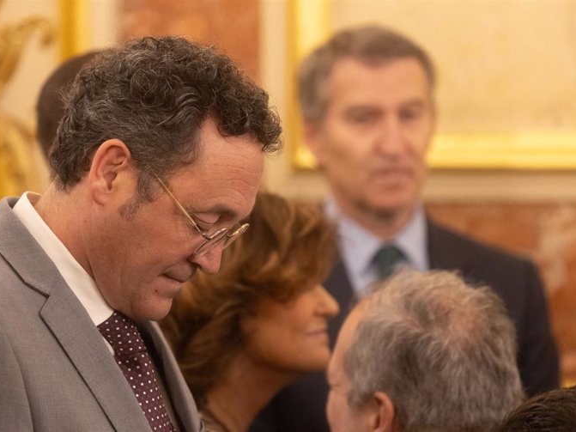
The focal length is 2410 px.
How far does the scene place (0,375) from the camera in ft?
13.5

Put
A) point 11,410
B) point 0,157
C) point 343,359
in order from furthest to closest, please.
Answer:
point 0,157 → point 343,359 → point 11,410

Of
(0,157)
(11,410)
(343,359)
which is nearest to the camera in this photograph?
(11,410)

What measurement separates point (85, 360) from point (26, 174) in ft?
14.8

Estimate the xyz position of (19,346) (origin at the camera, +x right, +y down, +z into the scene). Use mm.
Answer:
(-476, 231, 4266)

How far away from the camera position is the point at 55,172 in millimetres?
4754

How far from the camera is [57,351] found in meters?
4.44

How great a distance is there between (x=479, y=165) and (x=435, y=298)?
494cm

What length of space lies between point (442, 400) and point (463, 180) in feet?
17.2

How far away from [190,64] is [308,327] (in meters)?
2.32

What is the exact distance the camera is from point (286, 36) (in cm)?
1053

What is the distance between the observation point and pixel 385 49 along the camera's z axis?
9922 mm

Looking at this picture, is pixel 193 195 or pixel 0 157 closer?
pixel 193 195

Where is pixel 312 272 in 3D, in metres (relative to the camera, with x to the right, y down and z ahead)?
(0.07, 0.16, 6.82)

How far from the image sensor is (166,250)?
4.64 meters

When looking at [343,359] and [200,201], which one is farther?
[343,359]

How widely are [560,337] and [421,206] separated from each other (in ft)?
3.74

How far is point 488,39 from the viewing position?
1069cm

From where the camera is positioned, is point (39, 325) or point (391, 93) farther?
point (391, 93)

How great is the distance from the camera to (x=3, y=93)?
10181 mm

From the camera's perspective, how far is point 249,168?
15.5ft

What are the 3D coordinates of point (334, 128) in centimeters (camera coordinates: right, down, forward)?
(19, -36, 997)

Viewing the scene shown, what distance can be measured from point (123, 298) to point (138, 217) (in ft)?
0.88
